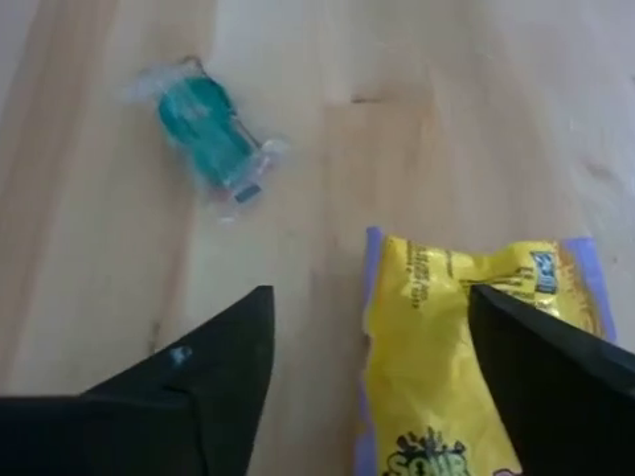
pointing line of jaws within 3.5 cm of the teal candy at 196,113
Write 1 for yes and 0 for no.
0
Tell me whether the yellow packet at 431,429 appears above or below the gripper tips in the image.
In the image, the yellow packet at 431,429 is below the gripper tips.
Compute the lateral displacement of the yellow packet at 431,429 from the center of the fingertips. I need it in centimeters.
Approximately 1.0 cm to the right.
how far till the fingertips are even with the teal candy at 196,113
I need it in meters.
Around 0.057 m to go.
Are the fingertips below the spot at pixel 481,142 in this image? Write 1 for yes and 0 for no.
1.
